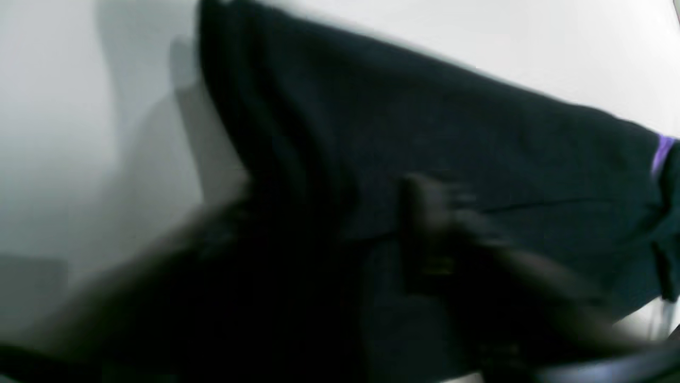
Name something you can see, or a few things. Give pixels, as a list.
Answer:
- shirt (425, 107)

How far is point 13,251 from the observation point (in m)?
0.081
